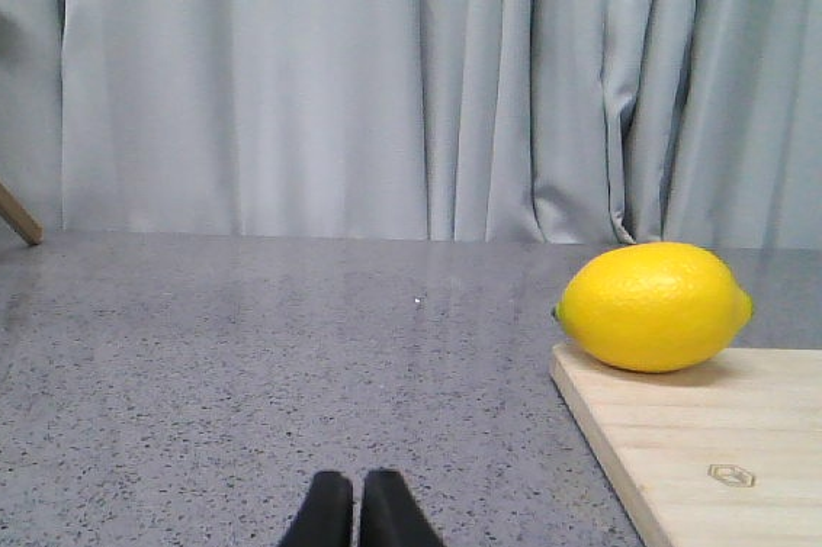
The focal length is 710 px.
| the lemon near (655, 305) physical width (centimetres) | 7.7 |
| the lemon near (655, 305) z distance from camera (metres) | 0.344 |
